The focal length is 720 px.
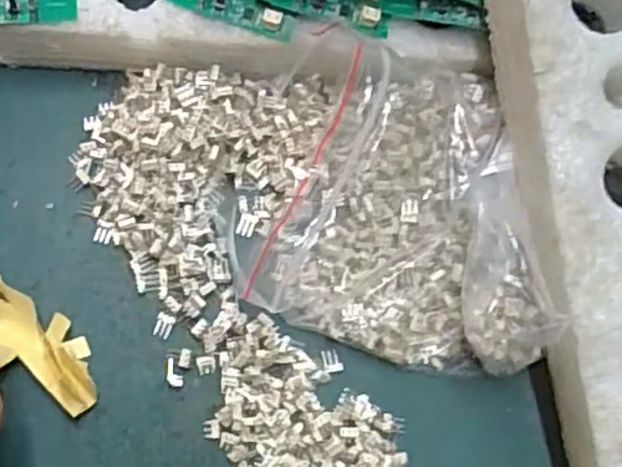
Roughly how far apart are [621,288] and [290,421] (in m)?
0.14

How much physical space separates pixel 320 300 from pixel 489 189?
84 mm

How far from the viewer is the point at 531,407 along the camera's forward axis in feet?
1.07

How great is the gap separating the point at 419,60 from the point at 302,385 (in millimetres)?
160

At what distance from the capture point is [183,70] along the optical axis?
33.9 cm

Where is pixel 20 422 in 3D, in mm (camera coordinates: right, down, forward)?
(-121, 79, 284)

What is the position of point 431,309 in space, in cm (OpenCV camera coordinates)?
(5.0, 3.3, 31.9)

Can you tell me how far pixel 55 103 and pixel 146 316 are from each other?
0.11m

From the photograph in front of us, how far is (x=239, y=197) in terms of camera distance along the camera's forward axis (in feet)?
1.08

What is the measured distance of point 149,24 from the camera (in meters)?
0.32

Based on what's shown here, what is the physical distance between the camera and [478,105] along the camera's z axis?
1.115 feet

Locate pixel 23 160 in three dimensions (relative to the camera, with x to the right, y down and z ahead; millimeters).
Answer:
(-135, -34, 321)

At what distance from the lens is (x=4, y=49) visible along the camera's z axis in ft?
1.04

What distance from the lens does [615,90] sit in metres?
0.29

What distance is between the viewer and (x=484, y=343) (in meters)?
0.29

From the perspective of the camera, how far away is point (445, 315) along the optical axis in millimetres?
318

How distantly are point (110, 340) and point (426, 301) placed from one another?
13.9cm
